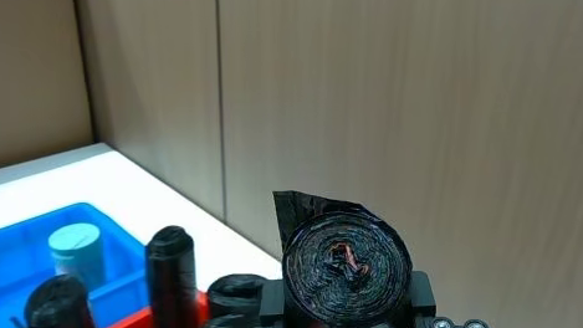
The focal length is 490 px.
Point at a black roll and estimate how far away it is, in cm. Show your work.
Location: (169, 251)
Edge pixels: (151, 313), (196, 310)
Size in the image = √((196 - 151)² + (313 - 310)²) = 45 px
Physical size ≈ 3.6 cm
Depth = focal length · physical size / size in the image = 490 · 3.6 / 45 = 39.2 cm
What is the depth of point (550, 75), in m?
0.34
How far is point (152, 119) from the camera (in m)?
0.77
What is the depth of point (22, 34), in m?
0.78
